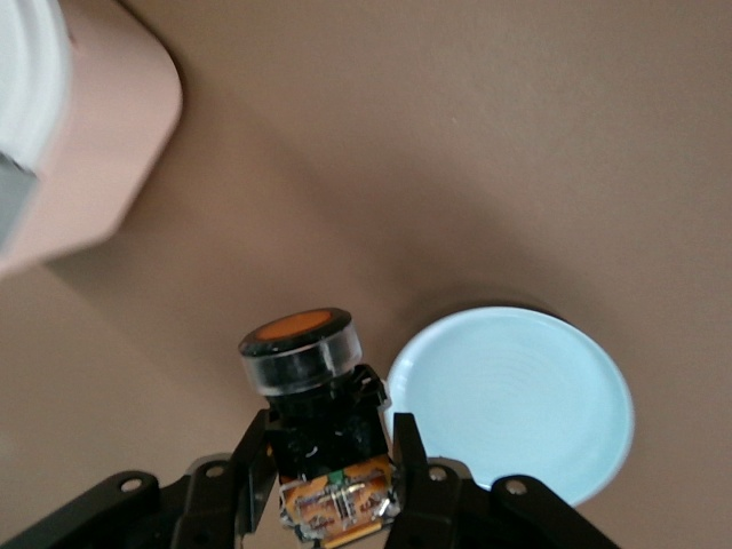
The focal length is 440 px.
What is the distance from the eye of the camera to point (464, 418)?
0.365 meters

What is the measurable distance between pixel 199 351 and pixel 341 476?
1.076ft

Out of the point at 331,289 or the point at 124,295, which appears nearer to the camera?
the point at 331,289

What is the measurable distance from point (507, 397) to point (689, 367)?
0.429ft

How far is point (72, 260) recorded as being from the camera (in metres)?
0.427

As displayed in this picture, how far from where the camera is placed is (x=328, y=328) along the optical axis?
0.132 meters

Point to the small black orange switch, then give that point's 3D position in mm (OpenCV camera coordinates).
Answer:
(305,395), at (-18, 34, 127)

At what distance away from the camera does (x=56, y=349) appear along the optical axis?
0.463 metres

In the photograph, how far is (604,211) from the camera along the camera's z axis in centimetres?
30.6

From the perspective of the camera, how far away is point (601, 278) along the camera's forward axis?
0.318m

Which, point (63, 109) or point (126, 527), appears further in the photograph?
point (63, 109)

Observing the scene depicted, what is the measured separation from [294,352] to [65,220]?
0.269 metres

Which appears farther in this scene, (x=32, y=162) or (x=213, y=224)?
(x=213, y=224)

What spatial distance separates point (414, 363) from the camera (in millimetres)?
359

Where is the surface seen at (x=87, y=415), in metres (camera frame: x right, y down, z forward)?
(-0.306, 0.152, 0.477)

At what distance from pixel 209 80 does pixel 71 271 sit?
23.9 cm

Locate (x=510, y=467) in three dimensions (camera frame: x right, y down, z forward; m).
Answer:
(0.118, 0.159, 0.366)

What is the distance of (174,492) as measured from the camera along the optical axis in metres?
0.114
